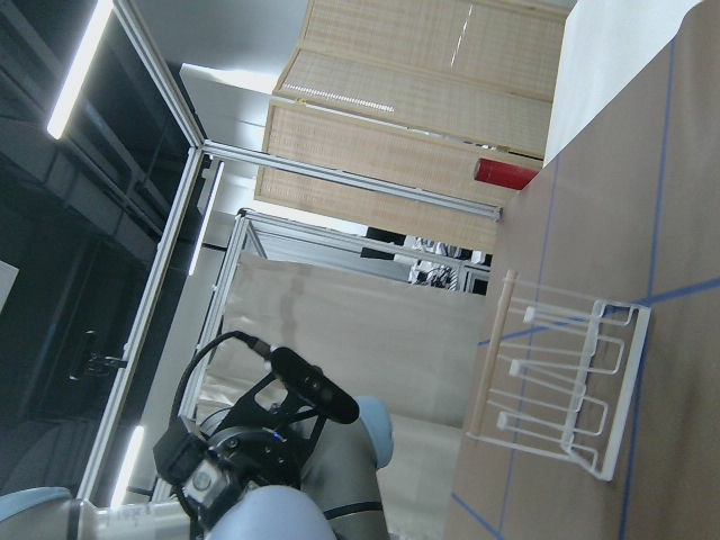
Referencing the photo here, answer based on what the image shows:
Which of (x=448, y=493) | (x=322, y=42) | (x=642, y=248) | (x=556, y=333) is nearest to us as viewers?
(x=642, y=248)

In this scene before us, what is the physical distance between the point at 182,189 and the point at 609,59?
110.6cm

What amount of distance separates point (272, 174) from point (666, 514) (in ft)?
5.658

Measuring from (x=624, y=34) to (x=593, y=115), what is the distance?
0.604 ft

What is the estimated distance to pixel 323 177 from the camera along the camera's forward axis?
151.0cm

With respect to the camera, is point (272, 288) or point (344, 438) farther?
point (272, 288)

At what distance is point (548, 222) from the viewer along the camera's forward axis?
1.127 meters

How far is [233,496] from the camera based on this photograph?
1.042 feet

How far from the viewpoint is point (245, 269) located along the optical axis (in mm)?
2064

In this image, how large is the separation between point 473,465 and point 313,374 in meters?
0.974

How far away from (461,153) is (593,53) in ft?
2.218

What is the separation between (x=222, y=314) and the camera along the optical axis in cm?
206.8

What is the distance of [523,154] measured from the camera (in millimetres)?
1991

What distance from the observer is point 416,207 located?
2.044 metres

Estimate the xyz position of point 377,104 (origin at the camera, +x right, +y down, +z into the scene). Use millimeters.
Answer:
(67, -640, 2025)

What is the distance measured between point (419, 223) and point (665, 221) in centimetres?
138.0

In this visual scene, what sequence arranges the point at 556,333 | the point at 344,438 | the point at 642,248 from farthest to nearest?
the point at 556,333 > the point at 642,248 > the point at 344,438

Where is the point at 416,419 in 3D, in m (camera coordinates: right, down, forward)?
(0.214, 0.571, 1.964)

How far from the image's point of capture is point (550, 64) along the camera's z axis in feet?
7.328

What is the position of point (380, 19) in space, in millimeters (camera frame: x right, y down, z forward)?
(88, -1071, 2235)

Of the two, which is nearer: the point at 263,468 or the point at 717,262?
the point at 263,468

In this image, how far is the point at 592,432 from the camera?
2.432ft

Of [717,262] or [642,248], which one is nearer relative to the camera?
[717,262]
